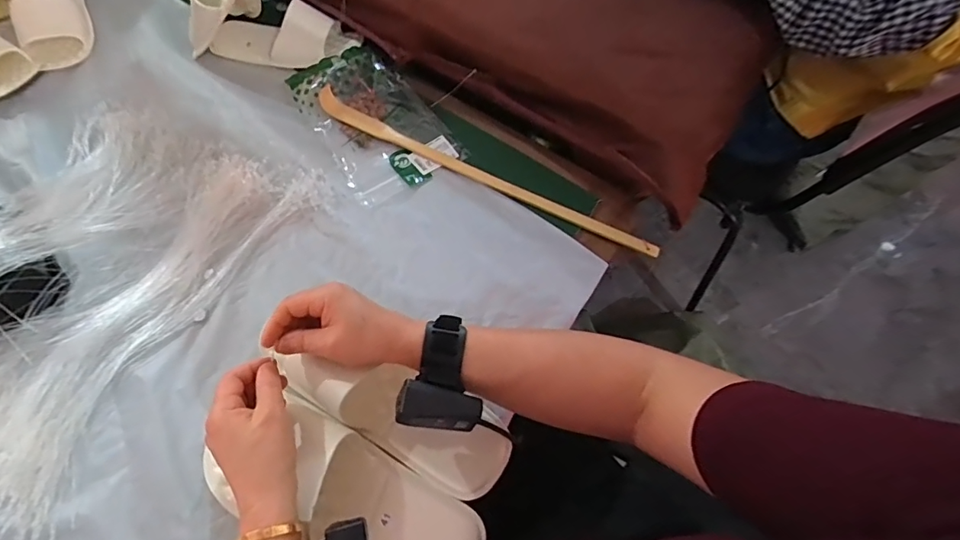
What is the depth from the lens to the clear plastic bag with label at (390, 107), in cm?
63.7
